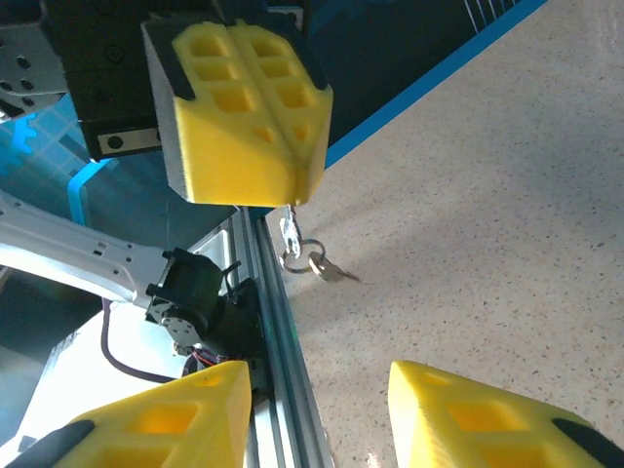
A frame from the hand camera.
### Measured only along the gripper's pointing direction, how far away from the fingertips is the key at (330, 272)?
0.355m

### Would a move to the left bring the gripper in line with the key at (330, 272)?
No

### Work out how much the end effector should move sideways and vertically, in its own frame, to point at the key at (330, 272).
Right by 0.018m / down by 0.186m

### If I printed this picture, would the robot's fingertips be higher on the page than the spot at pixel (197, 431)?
Yes

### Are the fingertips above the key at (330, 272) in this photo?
No

